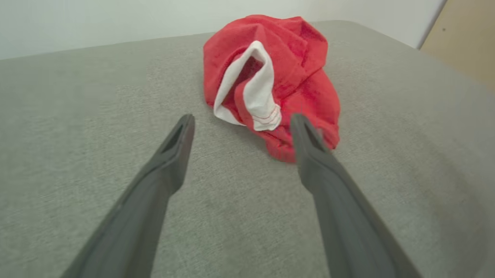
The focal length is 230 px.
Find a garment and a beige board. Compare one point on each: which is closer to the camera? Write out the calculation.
Garment: pixel (268, 83), depth ≈ 20.1 cm
Beige board: pixel (487, 38), depth ≈ 95.1 cm
Depths: 20.1 < 95.1
Closer to the camera: garment
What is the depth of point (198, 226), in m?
0.179
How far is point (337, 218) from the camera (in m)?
0.064
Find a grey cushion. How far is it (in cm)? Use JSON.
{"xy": [51, 121], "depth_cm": 23.3}
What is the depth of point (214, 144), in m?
0.234
